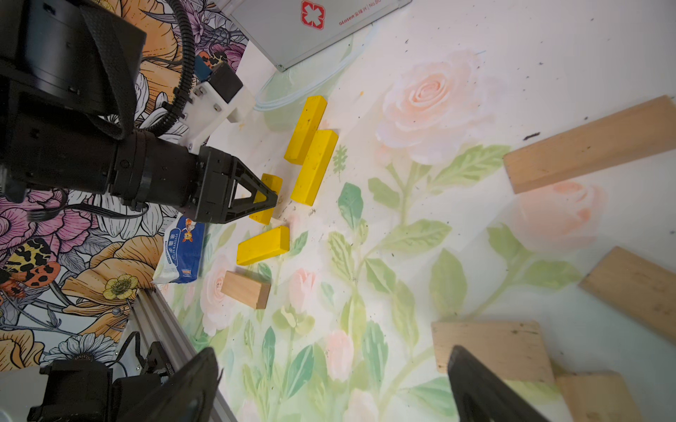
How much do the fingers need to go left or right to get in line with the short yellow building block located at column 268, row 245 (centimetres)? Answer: For the short yellow building block located at column 268, row 245: 8.3 cm to the left.
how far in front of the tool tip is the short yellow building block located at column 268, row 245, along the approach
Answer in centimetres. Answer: About 19.5 cm.
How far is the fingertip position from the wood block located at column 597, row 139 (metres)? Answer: My estimate: 0.193 m.
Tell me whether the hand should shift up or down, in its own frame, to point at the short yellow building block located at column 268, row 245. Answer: In the gripper's own frame, the vertical direction toward the short yellow building block located at column 268, row 245 is down.
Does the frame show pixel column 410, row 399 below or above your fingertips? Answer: Pixel column 410, row 399 appears below the fingertips in the frame.
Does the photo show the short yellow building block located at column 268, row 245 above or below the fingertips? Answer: The short yellow building block located at column 268, row 245 appears above the fingertips in the photo.
